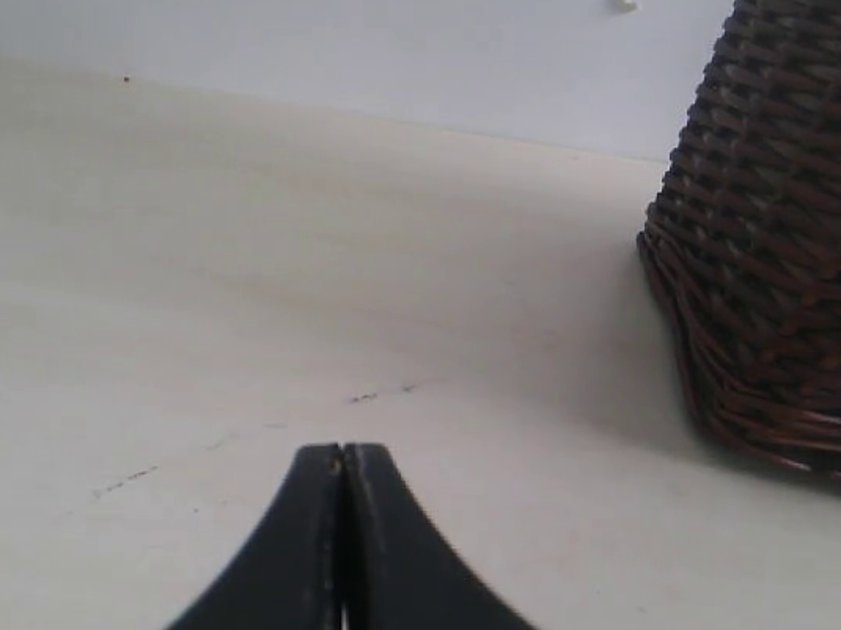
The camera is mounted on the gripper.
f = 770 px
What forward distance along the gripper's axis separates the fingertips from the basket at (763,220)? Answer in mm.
About 241 millimetres, forward only.
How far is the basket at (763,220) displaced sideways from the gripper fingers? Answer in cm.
19.1 centimetres right, approximately.
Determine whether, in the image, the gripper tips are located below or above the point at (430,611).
The gripper tips appear above the point at (430,611) in the image.
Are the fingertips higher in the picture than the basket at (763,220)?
No.
